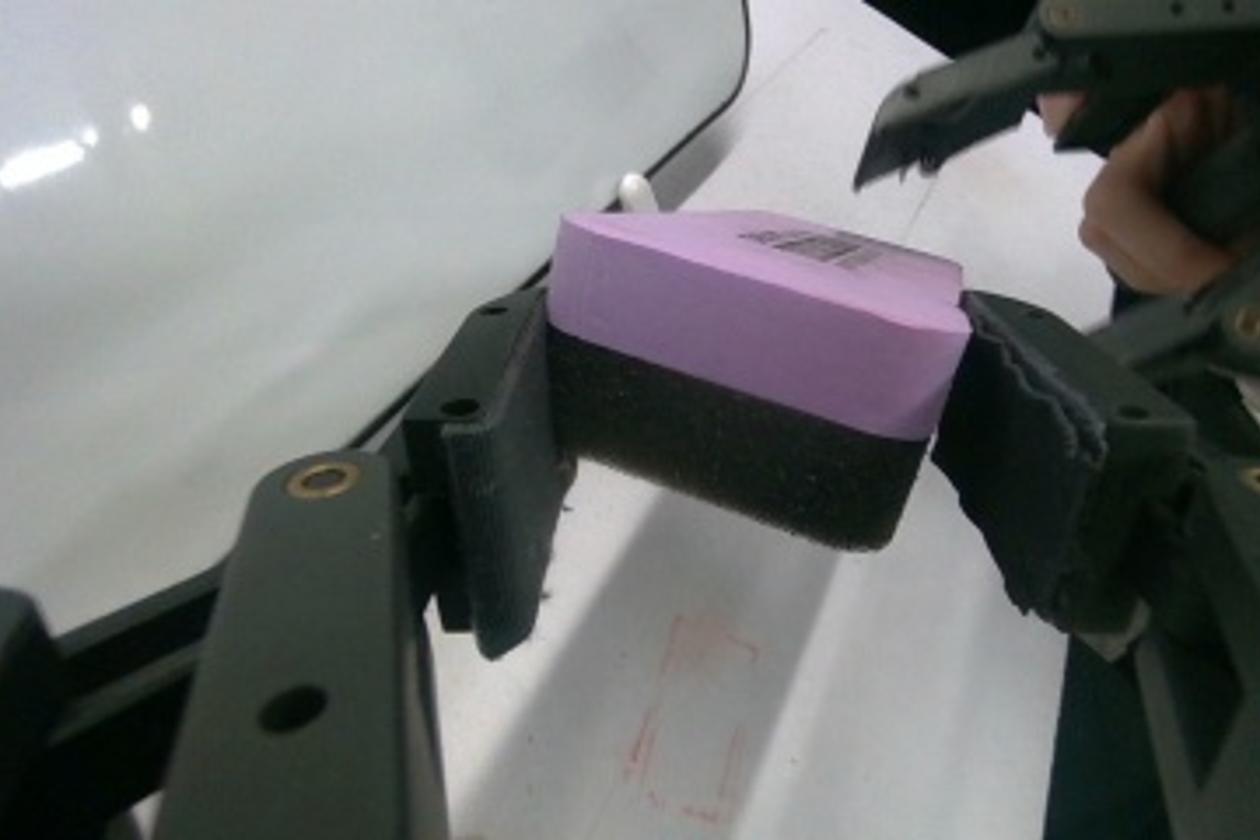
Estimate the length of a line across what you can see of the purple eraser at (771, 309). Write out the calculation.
Real size ≈ 5.3 cm
Opposite edges: (558, 251), (956, 360)
Size in pixels = √((956 - 558)² + (360 - 251)²) = 413 px
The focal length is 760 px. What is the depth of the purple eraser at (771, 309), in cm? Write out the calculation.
Distance = focal length · real size / size in pixels = 760 · 5.3 / 413 = 9.8 cm
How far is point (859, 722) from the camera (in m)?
0.201
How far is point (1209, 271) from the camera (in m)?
0.191
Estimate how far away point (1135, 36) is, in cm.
15.7
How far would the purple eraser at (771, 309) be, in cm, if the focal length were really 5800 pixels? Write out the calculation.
Distance = focal length · real size / size in pixels = 5800 · 5.3 / 413 = 74.4 cm
